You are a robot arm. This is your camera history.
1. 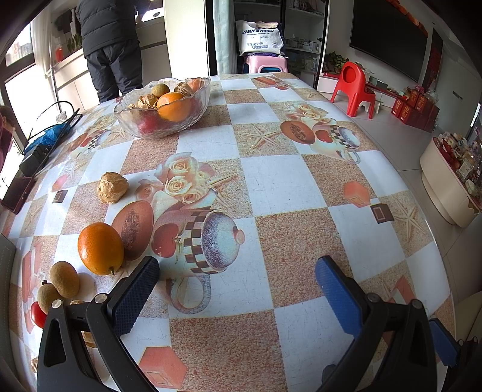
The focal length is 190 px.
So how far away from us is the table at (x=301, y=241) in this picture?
121 mm
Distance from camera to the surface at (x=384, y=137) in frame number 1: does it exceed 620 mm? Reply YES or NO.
YES
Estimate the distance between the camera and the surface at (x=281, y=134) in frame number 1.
195 mm
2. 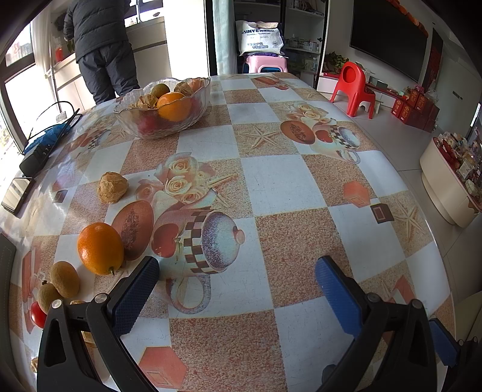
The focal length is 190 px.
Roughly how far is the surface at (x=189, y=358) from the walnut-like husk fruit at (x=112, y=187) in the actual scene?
138 mm
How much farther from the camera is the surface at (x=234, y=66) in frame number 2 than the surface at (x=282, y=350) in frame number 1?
1036 mm
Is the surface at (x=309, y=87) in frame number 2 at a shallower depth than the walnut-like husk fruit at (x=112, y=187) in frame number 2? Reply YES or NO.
NO
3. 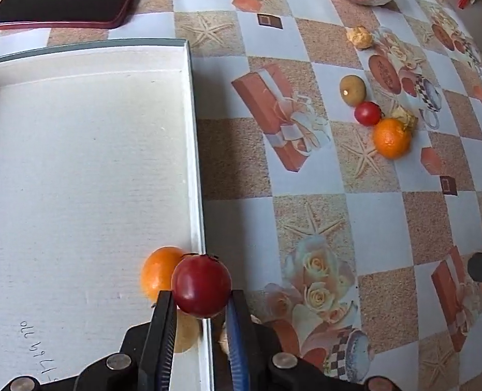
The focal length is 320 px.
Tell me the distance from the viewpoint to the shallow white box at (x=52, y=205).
191 mm
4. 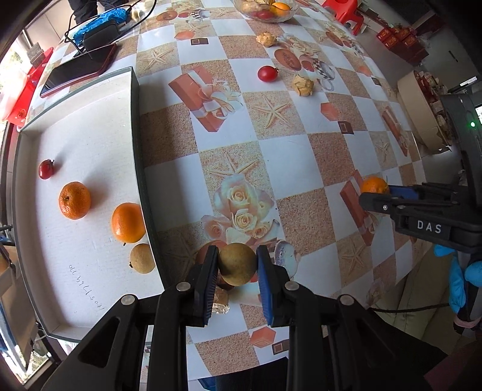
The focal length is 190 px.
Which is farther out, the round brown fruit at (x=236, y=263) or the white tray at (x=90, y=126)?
the white tray
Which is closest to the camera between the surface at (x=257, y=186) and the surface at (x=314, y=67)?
the surface at (x=257, y=186)
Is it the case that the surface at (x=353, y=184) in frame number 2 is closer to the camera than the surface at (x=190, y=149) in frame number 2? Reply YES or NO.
YES
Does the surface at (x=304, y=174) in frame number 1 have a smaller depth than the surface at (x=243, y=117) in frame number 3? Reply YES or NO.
YES
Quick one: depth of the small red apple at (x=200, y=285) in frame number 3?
105 mm
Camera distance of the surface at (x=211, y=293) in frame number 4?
85 mm
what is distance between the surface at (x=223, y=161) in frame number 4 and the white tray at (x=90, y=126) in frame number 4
171 mm
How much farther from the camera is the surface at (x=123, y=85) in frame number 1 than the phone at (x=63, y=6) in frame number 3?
508 mm
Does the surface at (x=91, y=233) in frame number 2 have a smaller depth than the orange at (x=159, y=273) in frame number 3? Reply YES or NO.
YES
